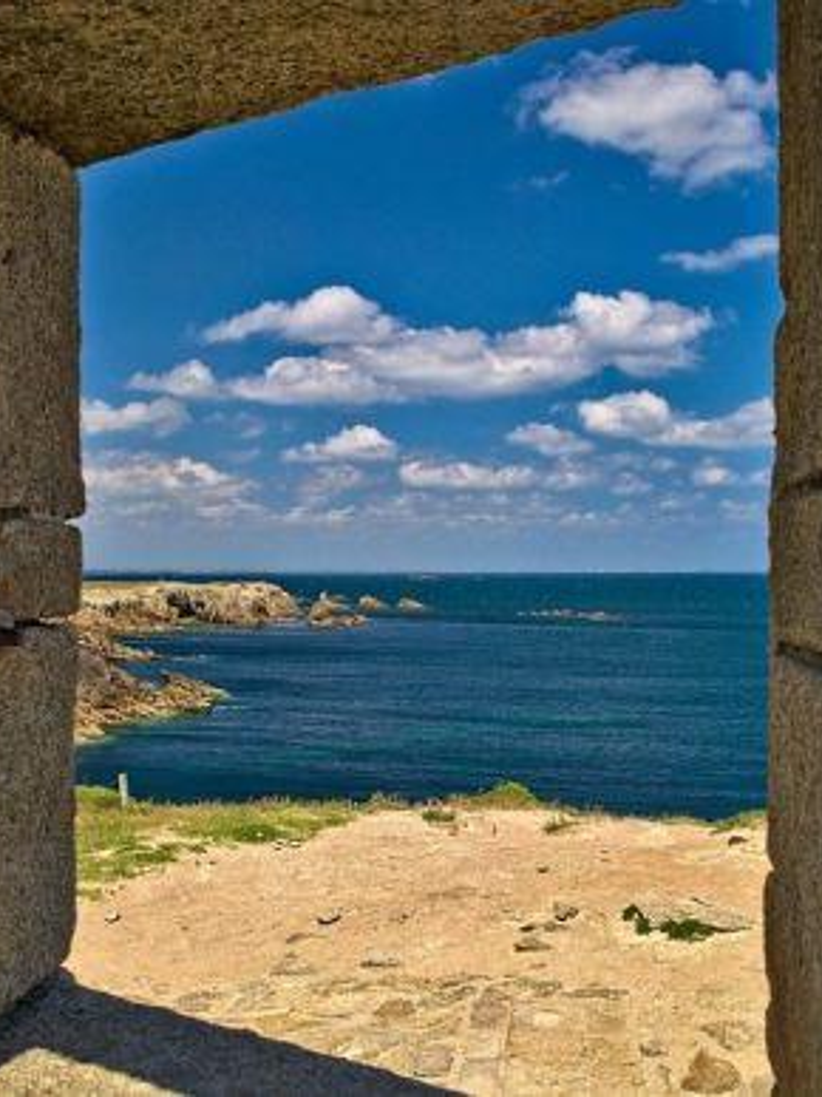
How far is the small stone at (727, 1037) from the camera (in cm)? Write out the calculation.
Edge pixels: (700, 1030), (761, 1030)
True span ≈ 24.9 cm
Apparent span = 761 - 700 = 61 px
Focal length ≈ 1310 px
Depth = focal length · true span / apparent span = 1310 · 24.9 / 61 = 534.7 cm
